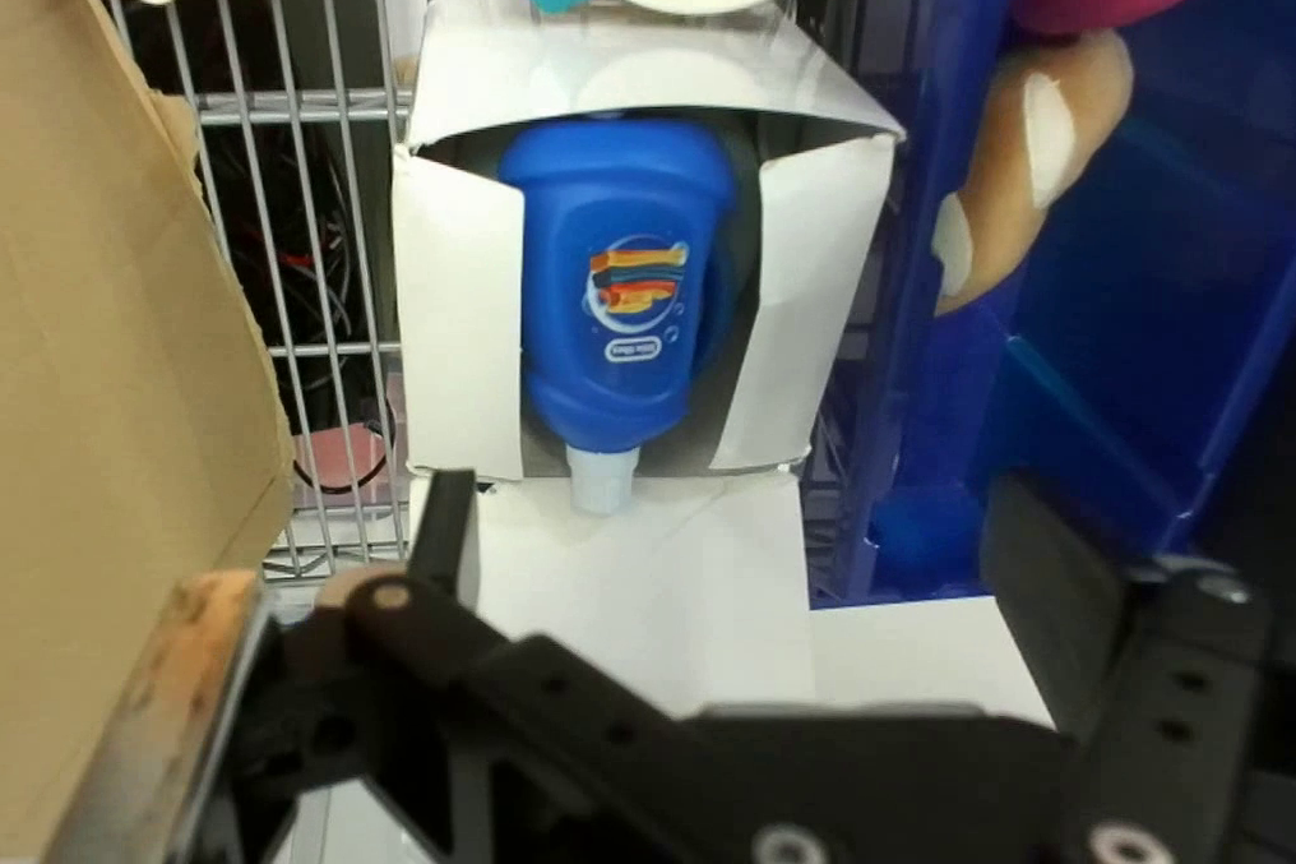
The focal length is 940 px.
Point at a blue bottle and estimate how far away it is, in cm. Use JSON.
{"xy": [623, 238], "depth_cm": 26.6}
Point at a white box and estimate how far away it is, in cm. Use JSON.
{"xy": [457, 315], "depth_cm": 28.5}
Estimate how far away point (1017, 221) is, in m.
0.362
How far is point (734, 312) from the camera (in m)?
0.288
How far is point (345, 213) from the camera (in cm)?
42.4
